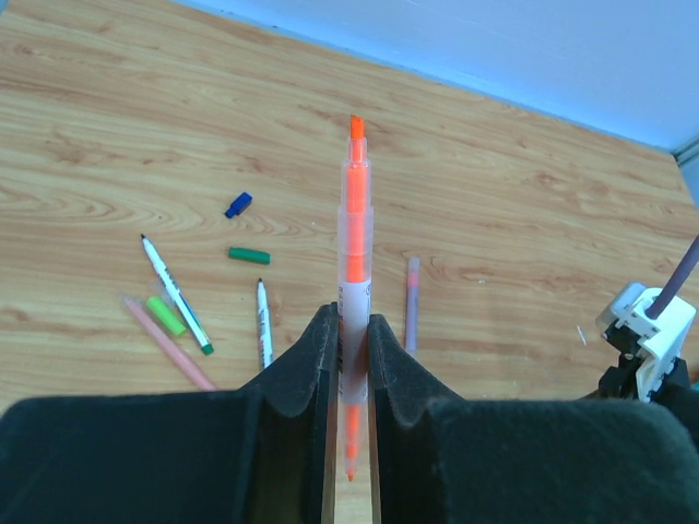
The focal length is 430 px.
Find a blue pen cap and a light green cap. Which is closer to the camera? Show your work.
Blue pen cap: at (241, 202), depth ≈ 45.4 cm
Light green cap: at (156, 305), depth ≈ 38.0 cm
Depths: 38.0 < 45.4
Closer: light green cap
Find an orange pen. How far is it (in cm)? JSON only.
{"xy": [355, 213], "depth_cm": 11.3}
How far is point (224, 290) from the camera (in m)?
0.419
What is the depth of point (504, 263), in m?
0.564
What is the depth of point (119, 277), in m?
0.390
